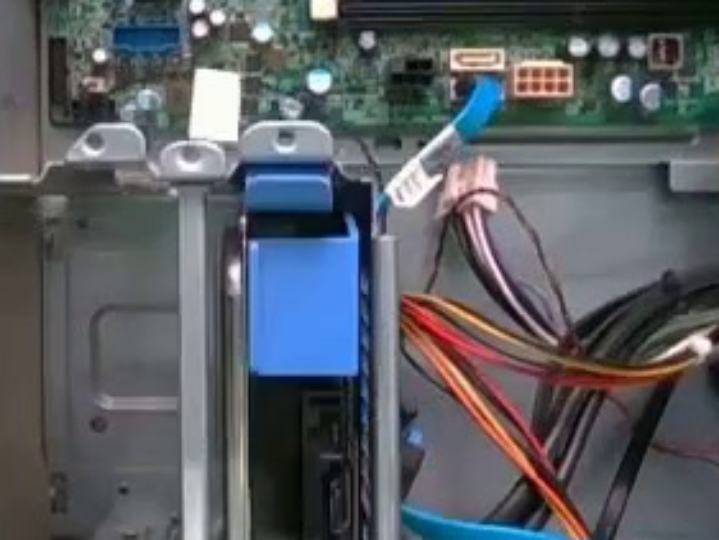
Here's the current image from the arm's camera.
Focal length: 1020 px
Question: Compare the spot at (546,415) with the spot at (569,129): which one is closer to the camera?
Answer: The spot at (546,415).

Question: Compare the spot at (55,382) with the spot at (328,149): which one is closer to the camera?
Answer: The spot at (328,149).

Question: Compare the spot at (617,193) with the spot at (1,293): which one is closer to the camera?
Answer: The spot at (1,293).

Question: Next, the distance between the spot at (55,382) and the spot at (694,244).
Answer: 22.3 cm.

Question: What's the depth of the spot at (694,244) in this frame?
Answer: 35.6 cm.

